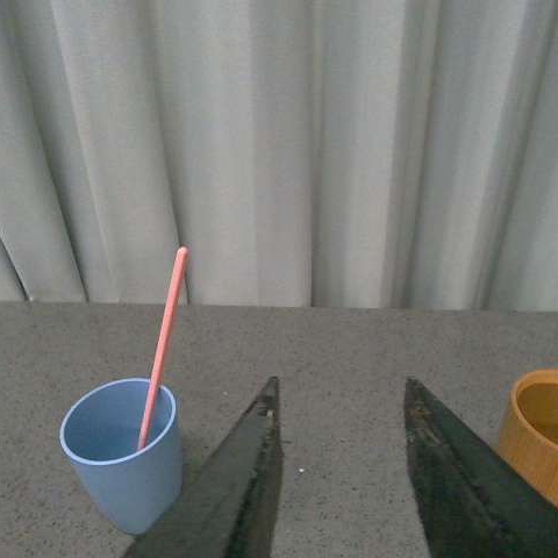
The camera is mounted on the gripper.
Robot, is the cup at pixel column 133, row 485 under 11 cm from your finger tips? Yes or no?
No.
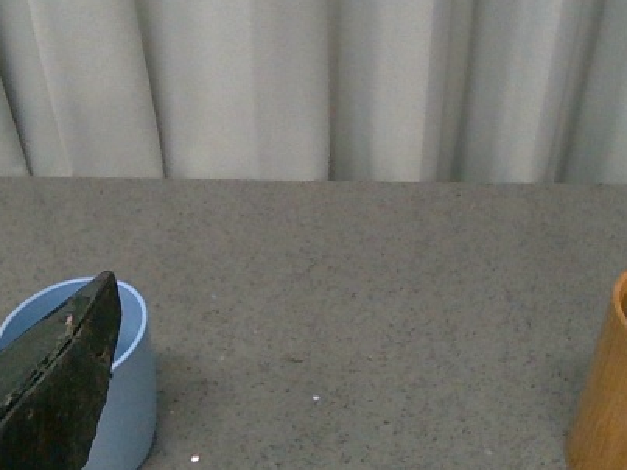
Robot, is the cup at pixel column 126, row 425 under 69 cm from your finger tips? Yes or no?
Yes.
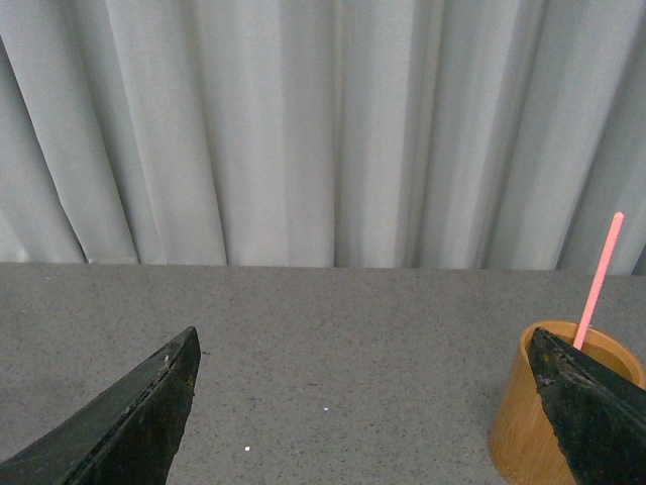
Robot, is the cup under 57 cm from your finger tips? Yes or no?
Yes.
